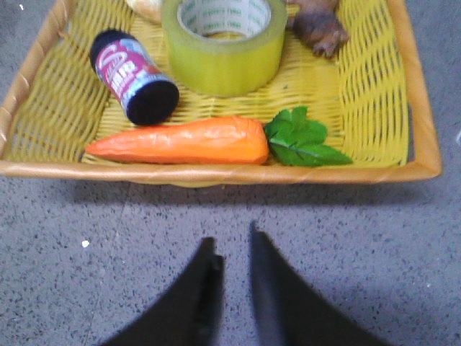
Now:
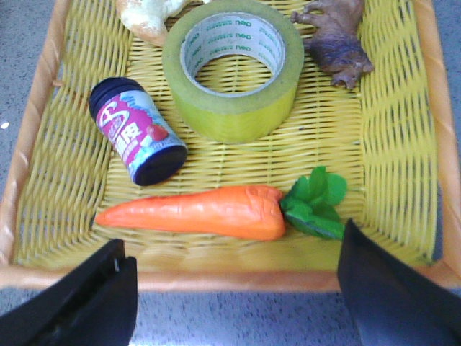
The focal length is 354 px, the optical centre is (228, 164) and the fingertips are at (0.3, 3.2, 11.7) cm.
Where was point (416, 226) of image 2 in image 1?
[390, 144]
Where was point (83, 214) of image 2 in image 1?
[74, 146]
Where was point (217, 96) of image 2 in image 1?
[209, 41]
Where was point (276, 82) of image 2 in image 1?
[262, 34]
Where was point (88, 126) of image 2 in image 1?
[86, 75]
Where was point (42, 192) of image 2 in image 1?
[37, 113]
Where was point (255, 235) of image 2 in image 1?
[239, 156]
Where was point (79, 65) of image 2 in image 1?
[84, 28]
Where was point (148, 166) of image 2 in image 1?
[141, 97]
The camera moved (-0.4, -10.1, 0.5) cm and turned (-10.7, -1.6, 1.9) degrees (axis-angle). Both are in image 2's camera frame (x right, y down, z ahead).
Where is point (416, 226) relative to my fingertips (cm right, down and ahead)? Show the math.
Same point in image 1: (390, 144)
Lens distortion: small
With the camera's turn undone = (390, 144) rotated by (10.7, 1.6, -1.9) degrees = (405, 70)
Disparity in y = 70 - 226 = -156 px
Pixels from centre = 70 - 164 = -94 px
Depth = (focal length × move down - pixels from centre × move ahead) / disparity = (354 × (-10.1) - (-94) × 0.5) / (-156) = (-3575.4 - (-47)) / (-156) = -3528.4 / (-156) = 22.6 cm
Right of the camera = (x - centre x) × depth / focal length = (416 - 228) × 22.6 / 354 = 12.0 cm
Down from the camera = (y - centre y) × depth / focal length = (226 - 164) × 22.6 / 354 = 4.0 cm
Offset = (right, down, depth) - fingertips = (12.0, 4.0, 22.6) - (0.3, 3.2, 11.7) = (11.7, 0.8, 10.9) cm
Is that point where the fingertips would close? no
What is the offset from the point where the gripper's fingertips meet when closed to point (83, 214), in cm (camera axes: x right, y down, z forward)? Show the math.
Same point in image 1: (74, 146)
Lens distortion: small
With the camera's turn undone = (74, 146) rotated by (10.7, 1.6, -1.9) degrees = (80, 84)
Disparity in y = 84 - 214 = -130 px
Pixels from centre = 84 - 164 = -80 px
Depth = (focal length × move down - pixels from centre × move ahead) / disparity = (354 × (-10.1) - (-80) × 0.5) / (-130) = (-3575.4 - (-40)) / (-130) = -3535.4 / (-130) = 27.2 cm
Right of the camera = (x - centre x) × depth / focal length = (83 - 228) × 27.2 / 354 = -11.1 cm
Down from the camera = (y - centre y) × depth / focal length = (214 - 164) × 27.2 / 354 = 3.8 cm
Offset = (right, down, depth) - fingertips = (-11.1, 3.8, 27.2) - (0.3, 3.2, 11.7) = (-11.4, 0.6, 15.5) cm
Is that point where the fingertips would close? no
